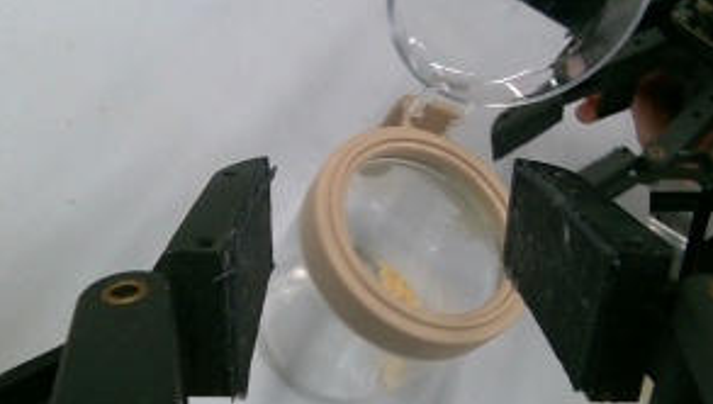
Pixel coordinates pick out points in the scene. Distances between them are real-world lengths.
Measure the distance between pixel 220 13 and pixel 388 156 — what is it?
0.188 metres

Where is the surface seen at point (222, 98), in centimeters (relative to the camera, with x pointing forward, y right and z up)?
(28.5, -7.3, 5.7)

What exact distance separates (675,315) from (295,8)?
0.318m

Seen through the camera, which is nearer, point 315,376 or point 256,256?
point 256,256

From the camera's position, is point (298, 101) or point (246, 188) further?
point (298, 101)

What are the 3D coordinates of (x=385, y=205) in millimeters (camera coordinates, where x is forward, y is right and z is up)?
(203, 11, -1)

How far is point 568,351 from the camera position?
87 mm

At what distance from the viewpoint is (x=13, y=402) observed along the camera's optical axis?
0.212 feet

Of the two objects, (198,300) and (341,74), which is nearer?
(198,300)

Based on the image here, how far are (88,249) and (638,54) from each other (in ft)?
0.849

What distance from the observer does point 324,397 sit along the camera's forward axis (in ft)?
0.740

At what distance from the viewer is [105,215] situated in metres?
0.229

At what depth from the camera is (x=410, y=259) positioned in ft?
0.684

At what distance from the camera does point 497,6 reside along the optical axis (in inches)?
7.01

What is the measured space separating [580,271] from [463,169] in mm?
115

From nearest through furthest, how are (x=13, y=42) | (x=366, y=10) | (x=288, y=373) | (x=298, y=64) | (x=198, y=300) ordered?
(x=198, y=300)
(x=288, y=373)
(x=13, y=42)
(x=298, y=64)
(x=366, y=10)

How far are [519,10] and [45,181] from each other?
0.673ft

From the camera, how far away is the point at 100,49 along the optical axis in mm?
272

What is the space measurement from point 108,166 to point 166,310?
198mm

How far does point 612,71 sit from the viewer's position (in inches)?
9.82

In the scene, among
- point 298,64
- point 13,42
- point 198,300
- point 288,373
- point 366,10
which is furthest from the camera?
point 366,10

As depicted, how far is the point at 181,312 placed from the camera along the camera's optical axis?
0.075 m

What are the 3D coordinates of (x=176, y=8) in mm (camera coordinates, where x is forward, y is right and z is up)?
(306, -107, 114)
